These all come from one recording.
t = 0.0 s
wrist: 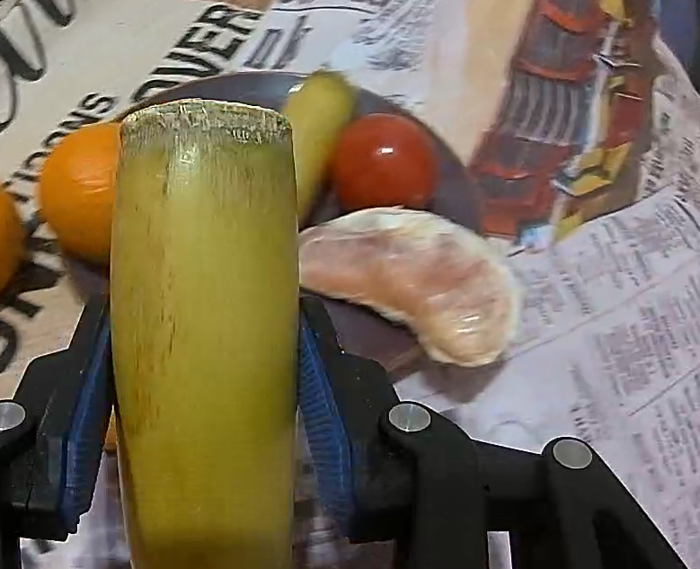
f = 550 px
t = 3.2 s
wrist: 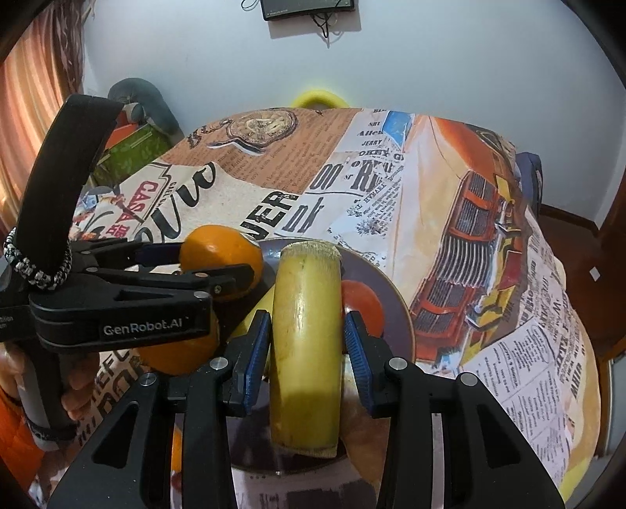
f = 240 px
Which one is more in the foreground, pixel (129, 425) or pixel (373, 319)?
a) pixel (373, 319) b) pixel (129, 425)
b) pixel (129, 425)
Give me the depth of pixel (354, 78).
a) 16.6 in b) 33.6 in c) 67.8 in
b) 33.6 in
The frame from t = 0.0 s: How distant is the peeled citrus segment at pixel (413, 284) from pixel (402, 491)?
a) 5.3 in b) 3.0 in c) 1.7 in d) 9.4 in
a) 5.3 in
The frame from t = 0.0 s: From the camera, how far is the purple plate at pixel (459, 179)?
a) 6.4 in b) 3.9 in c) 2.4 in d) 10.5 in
d) 10.5 in
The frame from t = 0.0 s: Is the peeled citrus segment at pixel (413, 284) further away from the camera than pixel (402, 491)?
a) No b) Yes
b) Yes
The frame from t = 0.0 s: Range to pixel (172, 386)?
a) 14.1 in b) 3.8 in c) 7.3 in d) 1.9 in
b) 3.8 in
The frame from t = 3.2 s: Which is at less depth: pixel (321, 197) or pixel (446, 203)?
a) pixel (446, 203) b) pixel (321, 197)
a) pixel (446, 203)
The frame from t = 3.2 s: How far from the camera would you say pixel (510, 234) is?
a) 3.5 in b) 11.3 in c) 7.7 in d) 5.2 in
c) 7.7 in
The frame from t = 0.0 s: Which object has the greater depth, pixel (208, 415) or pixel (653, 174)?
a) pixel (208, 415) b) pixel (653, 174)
b) pixel (653, 174)
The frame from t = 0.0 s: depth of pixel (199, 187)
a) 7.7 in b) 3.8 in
b) 3.8 in
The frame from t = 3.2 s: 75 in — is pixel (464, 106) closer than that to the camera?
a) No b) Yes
b) Yes
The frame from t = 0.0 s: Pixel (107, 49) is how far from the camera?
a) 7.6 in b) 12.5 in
b) 12.5 in
